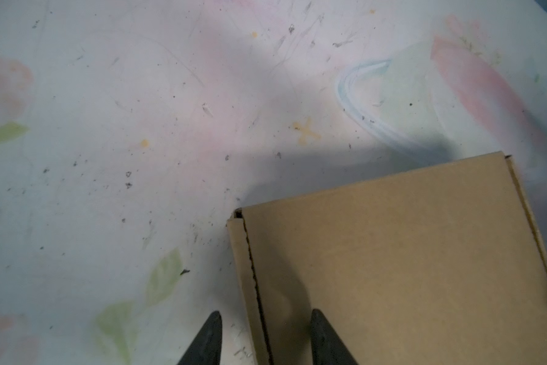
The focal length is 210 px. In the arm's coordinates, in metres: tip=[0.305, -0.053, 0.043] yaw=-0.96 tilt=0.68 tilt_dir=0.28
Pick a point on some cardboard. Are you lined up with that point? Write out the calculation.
Cardboard: at (413, 253)
Spot straight below the gripper: (261, 320)
Offset right in the image ≈ 0.090 m
Offset up in the image ≈ 0.026 m
Image right, in the arm's axes = (cos(yaw), sin(yaw)) = (cos(-0.96), sin(-0.96)) = (0.574, -0.819)
Image up, in the arm's axes = (-sin(yaw), cos(yaw)) = (0.819, 0.574)
Move = offset right × image right + offset up × image up = 0.090 × (0.574, -0.819) + 0.026 × (0.819, 0.574) = (0.073, -0.059) m
Goal = tip + move = (0.305, -0.053) + (0.073, -0.059) = (0.378, -0.112) m
Distance to move = √(0.073² + (-0.059)²) = 0.094 m
Lined up (within 0.02 m)? 0.094 ≥ 0.02, so no
